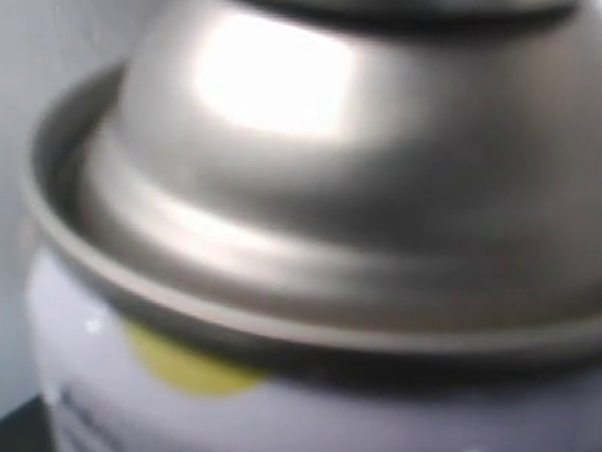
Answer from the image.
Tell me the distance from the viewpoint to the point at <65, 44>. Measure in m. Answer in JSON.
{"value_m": 0.490}
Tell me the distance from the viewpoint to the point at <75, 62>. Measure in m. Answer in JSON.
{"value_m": 0.496}
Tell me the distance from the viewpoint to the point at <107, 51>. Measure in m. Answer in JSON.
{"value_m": 0.503}
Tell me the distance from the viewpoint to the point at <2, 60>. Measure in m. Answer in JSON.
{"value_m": 0.477}
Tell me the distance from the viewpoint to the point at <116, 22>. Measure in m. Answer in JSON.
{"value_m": 0.500}
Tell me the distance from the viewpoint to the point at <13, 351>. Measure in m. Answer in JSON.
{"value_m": 0.544}
